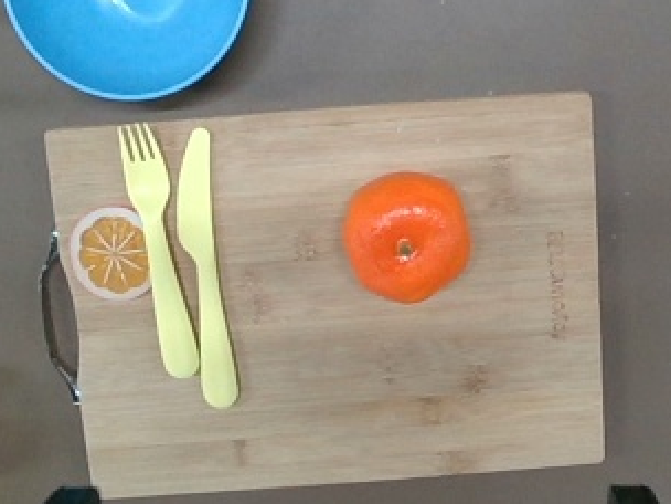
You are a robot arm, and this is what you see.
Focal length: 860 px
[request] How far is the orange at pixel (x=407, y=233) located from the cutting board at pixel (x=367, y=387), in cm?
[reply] 13 cm
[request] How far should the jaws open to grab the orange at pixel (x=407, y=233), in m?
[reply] 0.07 m
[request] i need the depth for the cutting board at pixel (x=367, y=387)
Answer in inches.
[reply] 21 in
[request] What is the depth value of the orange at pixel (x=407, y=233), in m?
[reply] 0.47 m
